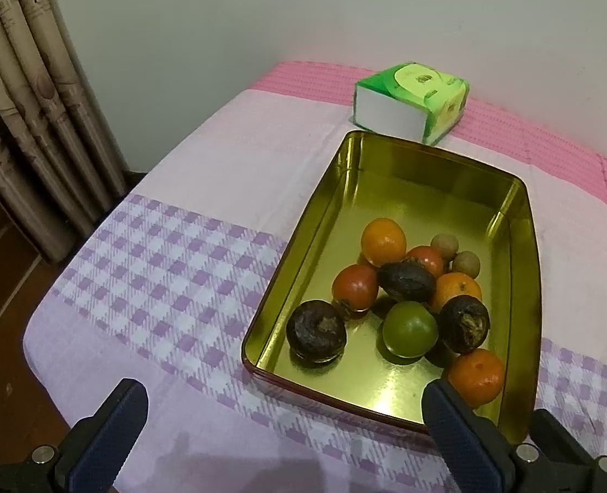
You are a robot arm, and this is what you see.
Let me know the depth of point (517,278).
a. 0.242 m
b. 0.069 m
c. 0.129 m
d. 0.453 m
a. 0.242 m
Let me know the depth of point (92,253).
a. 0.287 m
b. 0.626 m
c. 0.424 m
a. 0.287 m
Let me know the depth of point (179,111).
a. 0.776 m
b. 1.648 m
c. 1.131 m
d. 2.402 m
a. 0.776 m
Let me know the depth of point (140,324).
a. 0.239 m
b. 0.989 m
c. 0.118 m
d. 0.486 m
a. 0.239 m
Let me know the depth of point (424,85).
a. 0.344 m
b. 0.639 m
a. 0.344 m
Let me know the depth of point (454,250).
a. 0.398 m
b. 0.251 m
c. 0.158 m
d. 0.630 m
b. 0.251 m
